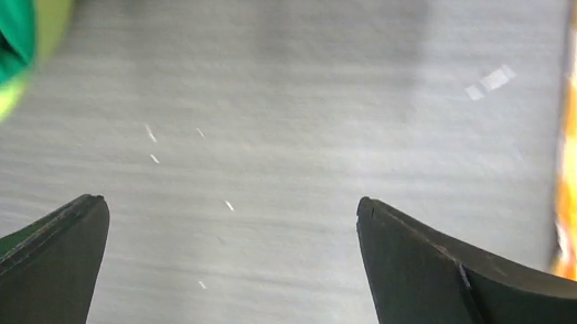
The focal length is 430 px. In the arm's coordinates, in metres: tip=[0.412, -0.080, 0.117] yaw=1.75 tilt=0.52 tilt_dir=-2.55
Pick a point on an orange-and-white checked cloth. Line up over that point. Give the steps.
Orange-and-white checked cloth: at (575, 185)
Going straight down, the gripper lands at: (274, 114)
Offset right in the image ≈ 0.155 m
Offset up in the image ≈ -0.025 m
Image right, in the arm's axes = (cos(yaw), sin(yaw)) = (cos(1.75), sin(1.75)) = (-0.178, 0.984)
Image up, in the arm's axes = (-sin(yaw), cos(yaw)) = (-0.984, -0.178)
Move = offset right · image right + offset up · image up = 0.155 · (-0.178, 0.984) + (-0.025) · (-0.984, -0.178) = (-0.003, 0.157) m
Target = tip + move = (0.412, -0.080) + (-0.003, 0.157) = (0.409, 0.077) m
Length of the move = √((-0.003)² + 0.157²) = 0.157 m
Lined up to begin with (within 0.02 m)? 0.157 ≥ 0.02, so no
